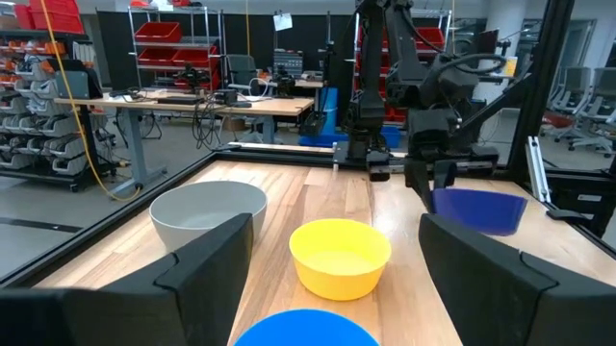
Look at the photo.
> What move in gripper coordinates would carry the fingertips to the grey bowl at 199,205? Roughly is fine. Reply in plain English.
In gripper coordinates, the offset from the fingertips to the grey bowl at 199,205 is 18 cm left, 15 cm down and 34 cm forward.
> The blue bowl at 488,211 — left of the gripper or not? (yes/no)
no
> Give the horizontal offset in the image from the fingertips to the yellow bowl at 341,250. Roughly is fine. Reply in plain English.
In the left-right direction, the yellow bowl at 341,250 is displaced from the claw by 3 cm right.
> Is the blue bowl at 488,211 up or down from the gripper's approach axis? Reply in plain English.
In the end effector's frame, the vertical direction toward the blue bowl at 488,211 is down.
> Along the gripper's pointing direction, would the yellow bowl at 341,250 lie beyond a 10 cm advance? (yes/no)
yes
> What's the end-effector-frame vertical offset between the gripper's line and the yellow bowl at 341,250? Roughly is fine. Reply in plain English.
In the gripper's frame, the yellow bowl at 341,250 sits relative to its pointing line, up or down, at 18 cm down.
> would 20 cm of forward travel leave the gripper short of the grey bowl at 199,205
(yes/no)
yes
